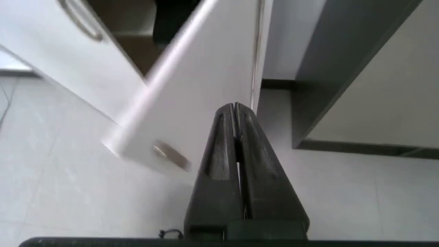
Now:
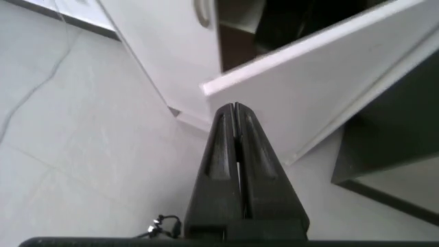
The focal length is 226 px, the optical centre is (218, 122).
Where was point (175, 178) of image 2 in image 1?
[150, 192]
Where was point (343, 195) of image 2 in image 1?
[307, 158]
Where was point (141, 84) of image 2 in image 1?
[93, 114]
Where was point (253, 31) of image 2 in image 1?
[152, 33]
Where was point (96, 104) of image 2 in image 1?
[53, 146]
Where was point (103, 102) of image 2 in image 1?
[60, 142]
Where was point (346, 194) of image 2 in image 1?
[309, 156]
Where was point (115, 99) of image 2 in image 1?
[71, 135]
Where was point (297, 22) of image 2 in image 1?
[188, 14]
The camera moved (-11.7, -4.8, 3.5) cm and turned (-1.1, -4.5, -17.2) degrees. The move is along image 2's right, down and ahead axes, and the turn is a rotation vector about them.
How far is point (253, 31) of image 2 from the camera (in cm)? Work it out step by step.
Same point in image 1: (152, 33)
Lens distortion: small
With the camera's turn undone = (152, 33) rotated by (1.1, 4.5, 17.2) degrees = (200, 17)
Disparity in x = 200 − 253 = -53 px
Pixels from centre = 200 − 218 = -18 px
Depth = (focal length × move right − pixels from centre × move ahead) ÷ disparity = (226 × (-11.7) − (-18) × 3.5) ÷ (-53) = (-2644.2 − (-63)) ÷ (-53) = -2581.2 ÷ (-53) = 48.7 cm
